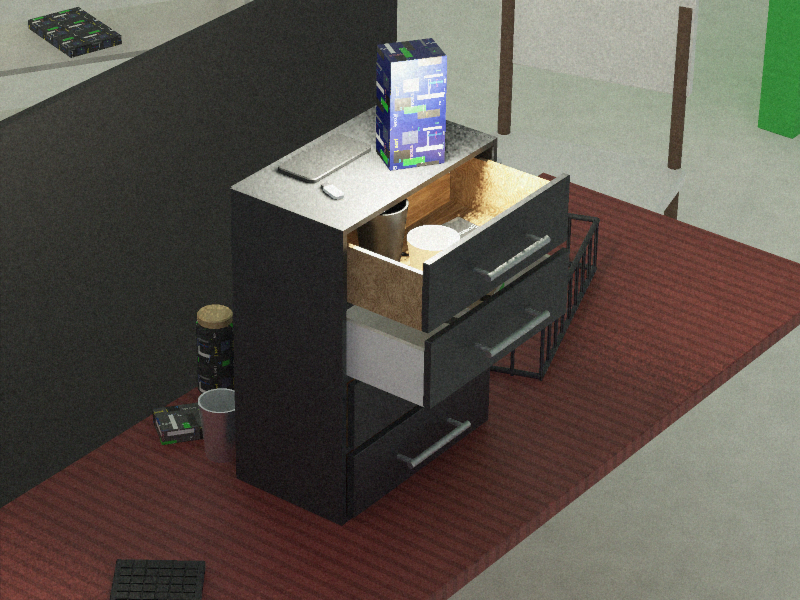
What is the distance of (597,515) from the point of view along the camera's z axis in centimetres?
515.4

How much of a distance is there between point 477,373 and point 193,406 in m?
0.57

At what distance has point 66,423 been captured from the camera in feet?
15.14

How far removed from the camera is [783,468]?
5.31 meters

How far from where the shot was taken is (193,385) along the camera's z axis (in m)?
4.89

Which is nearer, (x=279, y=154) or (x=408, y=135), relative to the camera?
(x=408, y=135)

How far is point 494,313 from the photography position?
12.467ft

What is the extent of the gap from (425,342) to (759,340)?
92.7 cm

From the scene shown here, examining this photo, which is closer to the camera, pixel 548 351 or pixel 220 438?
pixel 220 438

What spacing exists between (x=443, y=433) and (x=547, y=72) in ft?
9.79

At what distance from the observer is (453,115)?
669.2 centimetres

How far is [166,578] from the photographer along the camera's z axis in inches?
148.90

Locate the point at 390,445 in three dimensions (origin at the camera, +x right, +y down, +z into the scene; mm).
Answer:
(-14, 219, 3950)

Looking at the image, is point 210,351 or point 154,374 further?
point 154,374

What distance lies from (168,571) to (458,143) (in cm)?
76.6

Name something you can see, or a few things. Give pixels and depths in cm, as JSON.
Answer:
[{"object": "jar", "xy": [215, 348], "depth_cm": 418.3}]

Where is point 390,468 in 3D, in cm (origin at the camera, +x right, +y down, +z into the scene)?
(-1.4, 25.5, 397.1)

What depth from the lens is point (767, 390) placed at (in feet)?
18.26
